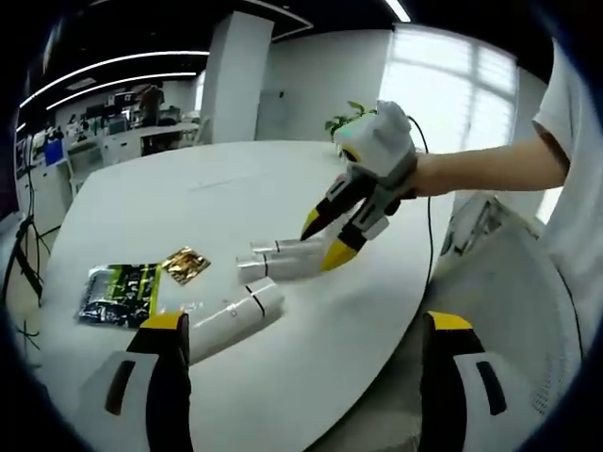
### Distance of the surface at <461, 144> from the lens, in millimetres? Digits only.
1680

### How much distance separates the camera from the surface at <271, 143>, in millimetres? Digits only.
1210

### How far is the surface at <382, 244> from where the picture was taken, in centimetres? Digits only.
41.3

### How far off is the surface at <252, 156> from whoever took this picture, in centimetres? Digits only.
85.8

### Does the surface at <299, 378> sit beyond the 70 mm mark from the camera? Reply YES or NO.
YES.

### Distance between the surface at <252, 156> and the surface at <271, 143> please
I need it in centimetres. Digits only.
41.5

